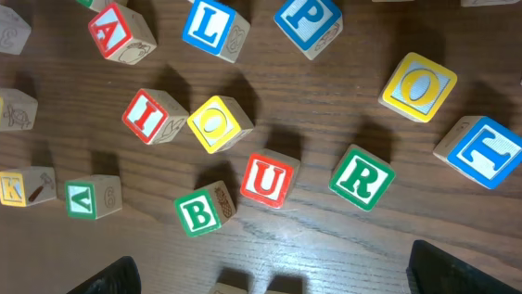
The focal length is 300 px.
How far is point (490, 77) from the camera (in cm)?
18.1
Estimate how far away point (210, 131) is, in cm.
20.3
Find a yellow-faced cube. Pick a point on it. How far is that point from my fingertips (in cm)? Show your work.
Where the fingertips would meet: at (264, 275), depth ≈ 9.5 cm
Yellow-faced cube: at (421, 83), depth ≈ 16.5 cm
Forward = object depth − fingertip depth = 16.5 − 9.5 = 7.0 cm
Right of the fingertips ≈ 8.7 cm
Down from the fingertips ≈ -8.0 cm
Straight-line distance = √(forward² + right² + down²) = √(7.0² + 8.7² + (-8.0)²) = 13.7 cm
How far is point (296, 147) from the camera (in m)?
0.219
